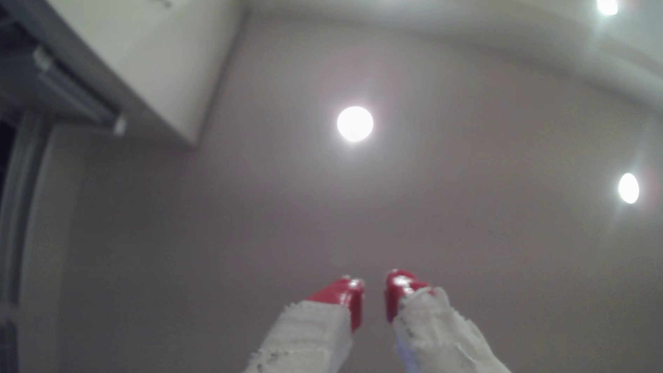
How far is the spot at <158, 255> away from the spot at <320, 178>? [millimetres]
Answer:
They're about 379 millimetres apart.
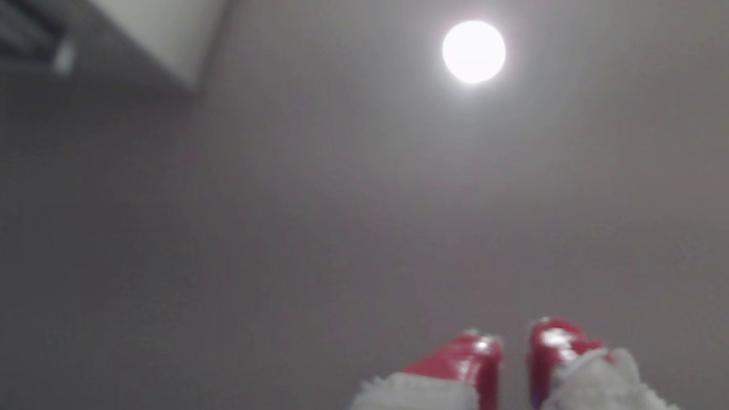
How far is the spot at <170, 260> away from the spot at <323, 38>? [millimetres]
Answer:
They're about 301 millimetres apart.
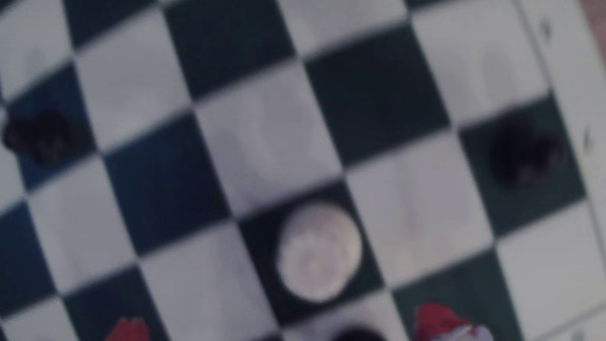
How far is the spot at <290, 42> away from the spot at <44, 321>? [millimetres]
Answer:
They're about 133 millimetres apart.
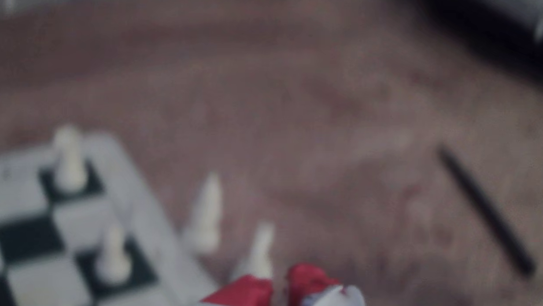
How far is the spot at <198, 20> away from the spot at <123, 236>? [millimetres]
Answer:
They're about 292 millimetres apart.
